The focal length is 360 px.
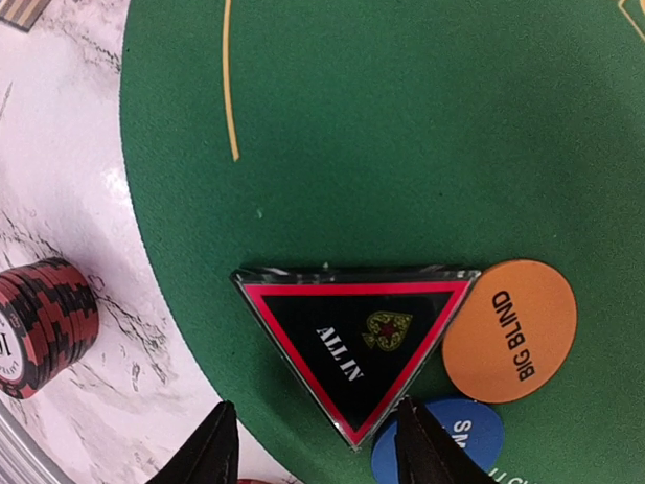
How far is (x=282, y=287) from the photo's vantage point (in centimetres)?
9.3

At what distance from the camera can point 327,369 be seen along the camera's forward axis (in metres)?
0.10

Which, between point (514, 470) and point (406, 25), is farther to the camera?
point (514, 470)

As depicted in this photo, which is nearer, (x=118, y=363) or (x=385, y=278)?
(x=385, y=278)

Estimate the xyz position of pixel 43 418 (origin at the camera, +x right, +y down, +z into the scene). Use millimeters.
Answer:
(-134, 86, 123)

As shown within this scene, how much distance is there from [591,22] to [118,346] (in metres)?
0.21

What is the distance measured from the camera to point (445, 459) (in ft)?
0.20

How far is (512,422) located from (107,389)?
0.509 feet

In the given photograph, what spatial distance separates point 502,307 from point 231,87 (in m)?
0.10

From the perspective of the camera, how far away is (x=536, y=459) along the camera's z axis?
0.363 ft

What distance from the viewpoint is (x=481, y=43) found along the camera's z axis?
91mm

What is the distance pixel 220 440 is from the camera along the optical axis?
0.07 meters

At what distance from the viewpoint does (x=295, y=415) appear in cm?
11.1

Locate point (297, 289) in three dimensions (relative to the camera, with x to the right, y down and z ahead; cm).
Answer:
(-0.7, 1.2, 9.3)

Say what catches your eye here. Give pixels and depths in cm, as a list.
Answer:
- green mat [407,124]: 9.6 cm
- blue disc [481,428]: 10.6 cm

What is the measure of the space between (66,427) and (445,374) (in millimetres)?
164

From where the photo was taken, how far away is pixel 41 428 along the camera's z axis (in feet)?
0.41
